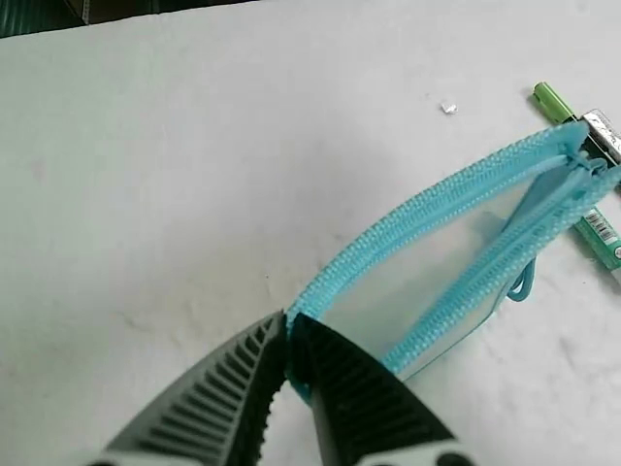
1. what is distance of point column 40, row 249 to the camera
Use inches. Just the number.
13.2
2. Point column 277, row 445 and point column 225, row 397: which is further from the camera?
point column 277, row 445
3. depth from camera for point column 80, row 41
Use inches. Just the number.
15.6
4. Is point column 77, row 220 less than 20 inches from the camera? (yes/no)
Yes
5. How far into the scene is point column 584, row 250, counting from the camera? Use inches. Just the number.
12.3
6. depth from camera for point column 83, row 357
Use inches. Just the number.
12.1
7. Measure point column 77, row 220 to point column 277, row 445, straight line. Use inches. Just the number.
8.8
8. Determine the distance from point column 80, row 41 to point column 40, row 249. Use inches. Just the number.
7.7
